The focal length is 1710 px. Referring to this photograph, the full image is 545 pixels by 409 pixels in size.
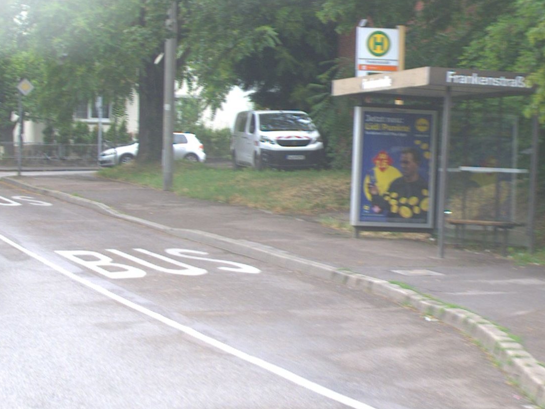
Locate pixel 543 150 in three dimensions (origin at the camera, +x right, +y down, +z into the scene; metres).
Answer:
(4.17, -0.82, 26.25)

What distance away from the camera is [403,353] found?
13.9 m

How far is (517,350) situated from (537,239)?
39.8 ft

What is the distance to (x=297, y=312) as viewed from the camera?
17.6 metres

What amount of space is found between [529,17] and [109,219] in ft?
30.7

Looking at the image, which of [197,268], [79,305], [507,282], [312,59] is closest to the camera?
[79,305]

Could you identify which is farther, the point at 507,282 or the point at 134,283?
the point at 134,283

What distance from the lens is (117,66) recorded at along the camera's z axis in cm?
5522

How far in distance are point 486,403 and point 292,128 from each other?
121 ft

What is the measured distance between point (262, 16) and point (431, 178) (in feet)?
49.6

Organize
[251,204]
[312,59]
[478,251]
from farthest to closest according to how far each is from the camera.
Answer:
[312,59]
[251,204]
[478,251]

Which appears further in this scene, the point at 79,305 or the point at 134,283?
the point at 134,283

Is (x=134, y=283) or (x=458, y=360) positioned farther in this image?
(x=134, y=283)

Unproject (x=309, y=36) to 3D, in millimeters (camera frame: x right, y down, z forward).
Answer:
(1154, -5187, 53082)

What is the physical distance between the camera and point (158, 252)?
1011 inches

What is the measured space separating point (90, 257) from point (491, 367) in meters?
12.3

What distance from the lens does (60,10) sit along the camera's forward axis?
4900cm

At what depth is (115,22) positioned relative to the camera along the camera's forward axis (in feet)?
162

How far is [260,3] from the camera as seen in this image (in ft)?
118

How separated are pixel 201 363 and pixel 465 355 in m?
2.16

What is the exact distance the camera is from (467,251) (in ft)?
80.3

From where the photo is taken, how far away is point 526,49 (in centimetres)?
2657

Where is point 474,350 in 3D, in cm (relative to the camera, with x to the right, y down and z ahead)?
(170, 122, 1437)
